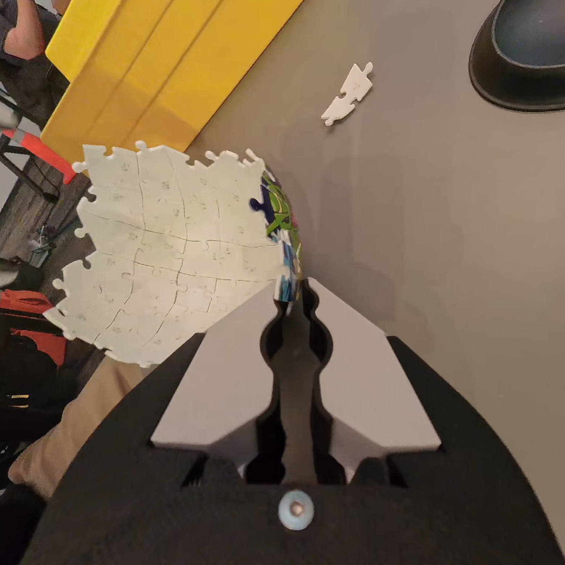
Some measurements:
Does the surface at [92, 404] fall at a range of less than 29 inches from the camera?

yes

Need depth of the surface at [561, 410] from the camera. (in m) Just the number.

0.100

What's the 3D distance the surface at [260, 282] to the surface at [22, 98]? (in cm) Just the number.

212.4

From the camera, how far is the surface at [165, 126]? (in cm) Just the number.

30.7

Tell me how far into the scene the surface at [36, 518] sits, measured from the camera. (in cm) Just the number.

25.8

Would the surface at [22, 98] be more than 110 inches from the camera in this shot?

no

